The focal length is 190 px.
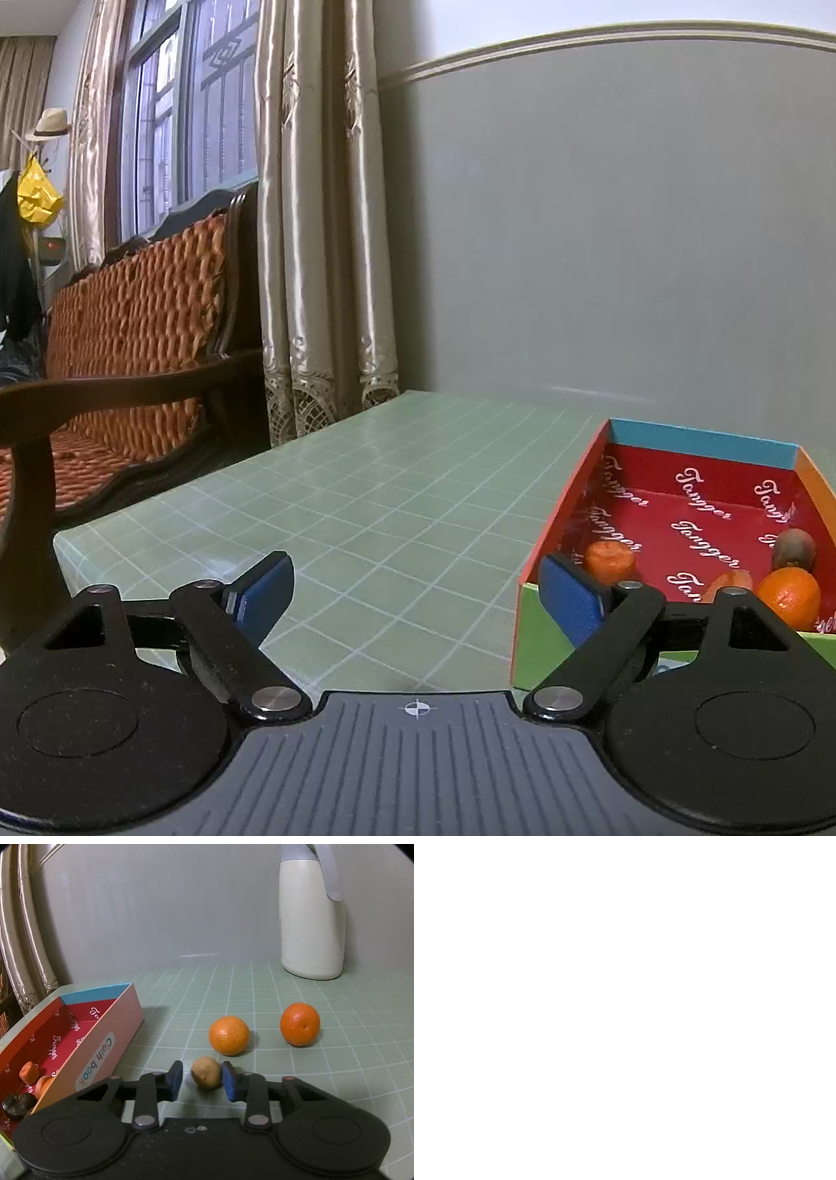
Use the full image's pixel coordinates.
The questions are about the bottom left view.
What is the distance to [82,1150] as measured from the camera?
0.121 feet

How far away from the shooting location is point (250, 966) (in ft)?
1.223

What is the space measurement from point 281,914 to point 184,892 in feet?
0.739

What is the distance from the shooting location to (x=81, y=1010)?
0.280 m

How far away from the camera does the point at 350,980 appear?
0.274m

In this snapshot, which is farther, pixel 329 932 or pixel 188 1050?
pixel 329 932

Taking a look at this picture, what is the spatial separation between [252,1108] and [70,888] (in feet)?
2.361

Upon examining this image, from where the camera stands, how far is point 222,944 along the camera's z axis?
42.3 centimetres

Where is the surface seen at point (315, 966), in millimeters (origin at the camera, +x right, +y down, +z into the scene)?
(190, -90, 273)

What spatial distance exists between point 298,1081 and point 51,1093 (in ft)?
0.533

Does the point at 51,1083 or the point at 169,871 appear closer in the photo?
the point at 51,1083

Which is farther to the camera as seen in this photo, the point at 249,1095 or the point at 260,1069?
the point at 260,1069

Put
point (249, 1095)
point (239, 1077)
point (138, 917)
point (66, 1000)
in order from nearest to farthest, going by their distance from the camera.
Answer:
point (249, 1095), point (239, 1077), point (66, 1000), point (138, 917)

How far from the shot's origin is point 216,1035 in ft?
0.575

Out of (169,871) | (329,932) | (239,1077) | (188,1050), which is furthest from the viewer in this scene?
(169,871)

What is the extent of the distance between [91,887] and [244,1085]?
0.624 metres

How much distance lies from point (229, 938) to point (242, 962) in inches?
2.66

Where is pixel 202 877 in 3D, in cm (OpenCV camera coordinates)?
(0.1, -31.8, 34.0)

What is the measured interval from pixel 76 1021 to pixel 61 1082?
21.9 centimetres

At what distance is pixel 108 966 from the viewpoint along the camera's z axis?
53.2 centimetres

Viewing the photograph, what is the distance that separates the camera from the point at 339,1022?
19.5cm

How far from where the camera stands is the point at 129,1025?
22.7 centimetres

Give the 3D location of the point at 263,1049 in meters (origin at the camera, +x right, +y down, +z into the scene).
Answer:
(0.062, 0.029, 0.187)
